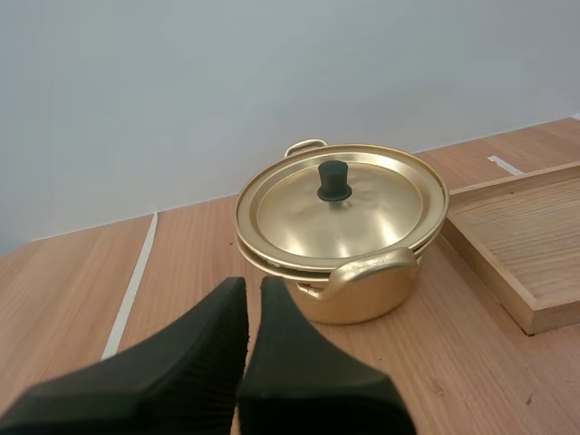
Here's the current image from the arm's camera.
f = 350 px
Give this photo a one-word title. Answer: Pot
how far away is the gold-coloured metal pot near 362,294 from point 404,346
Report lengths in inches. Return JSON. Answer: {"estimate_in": 2.2}
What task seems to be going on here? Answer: The gripper may be about to take hold of the pot or its lid, but the photo alone doesn't make the task certain.
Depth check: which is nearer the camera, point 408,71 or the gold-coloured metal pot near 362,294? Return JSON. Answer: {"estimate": "gold-coloured metal pot near 362,294"}
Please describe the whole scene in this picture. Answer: A gold-coloured metal pot with its lid on stands on a wood-look table, with a wooden tray partly in view to its right. Two dark gripper fingers reach in from the bottom, and there is a plain pale wall behind the table.
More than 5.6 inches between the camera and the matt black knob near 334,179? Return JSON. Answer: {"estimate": true}
